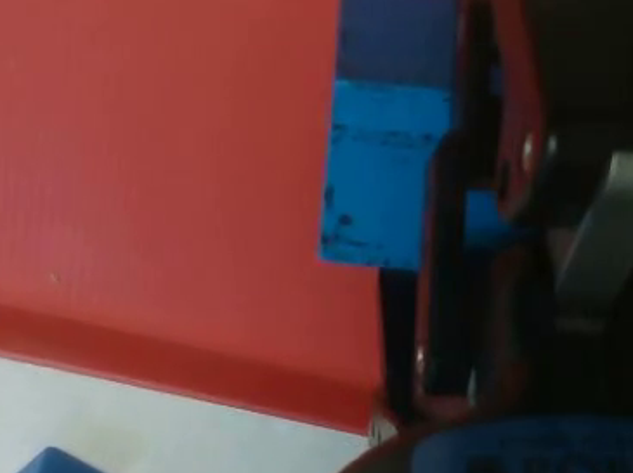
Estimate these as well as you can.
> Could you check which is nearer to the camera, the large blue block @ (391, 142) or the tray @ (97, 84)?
The large blue block.
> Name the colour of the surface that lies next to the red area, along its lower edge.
White
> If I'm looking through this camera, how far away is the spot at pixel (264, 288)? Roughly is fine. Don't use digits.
Three hundred eighteen millimetres.
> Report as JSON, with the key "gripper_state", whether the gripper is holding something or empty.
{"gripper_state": "holding something"}
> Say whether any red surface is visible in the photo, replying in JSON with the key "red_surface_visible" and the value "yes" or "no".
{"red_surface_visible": "yes"}
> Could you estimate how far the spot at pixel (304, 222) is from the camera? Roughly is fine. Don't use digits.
Three hundred two millimetres.
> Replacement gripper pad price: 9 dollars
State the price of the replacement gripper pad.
The replacement gripper pad costs 9 dollars.
